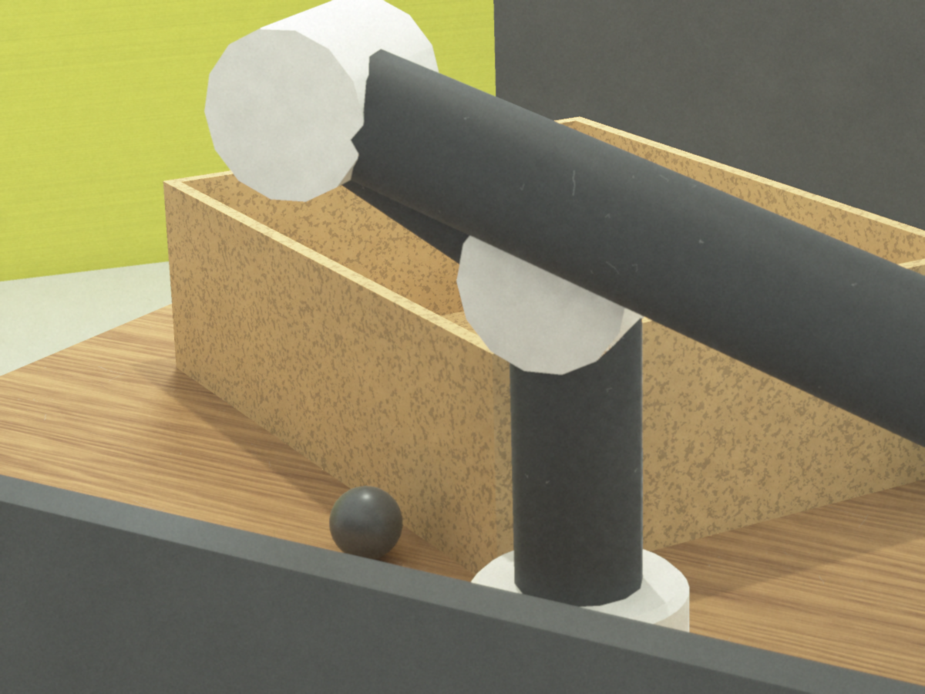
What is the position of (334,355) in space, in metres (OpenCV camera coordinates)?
(-0.068, 0.004, 1.205)

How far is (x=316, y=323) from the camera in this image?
3.997 ft

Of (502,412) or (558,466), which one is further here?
(502,412)

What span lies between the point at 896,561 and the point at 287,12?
10.656 feet

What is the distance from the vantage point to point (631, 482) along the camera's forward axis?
3.212 feet

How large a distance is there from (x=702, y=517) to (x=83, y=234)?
3202 mm

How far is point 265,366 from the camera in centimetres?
129.2

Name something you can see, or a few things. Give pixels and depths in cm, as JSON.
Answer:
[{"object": "ball", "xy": [365, 522], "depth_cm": 110.6}]

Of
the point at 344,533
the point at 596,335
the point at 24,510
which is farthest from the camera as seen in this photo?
the point at 344,533

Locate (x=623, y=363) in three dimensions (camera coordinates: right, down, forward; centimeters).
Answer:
(6.8, 0.7, 95.7)

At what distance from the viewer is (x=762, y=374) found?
1.13 metres

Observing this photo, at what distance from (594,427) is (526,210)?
0.379ft

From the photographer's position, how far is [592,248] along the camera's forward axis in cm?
87.2

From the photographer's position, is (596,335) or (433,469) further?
(433,469)

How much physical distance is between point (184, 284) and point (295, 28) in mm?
461

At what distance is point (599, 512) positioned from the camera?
3.188ft

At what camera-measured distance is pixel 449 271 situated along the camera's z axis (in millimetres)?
1491

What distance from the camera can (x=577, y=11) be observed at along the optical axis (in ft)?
6.03
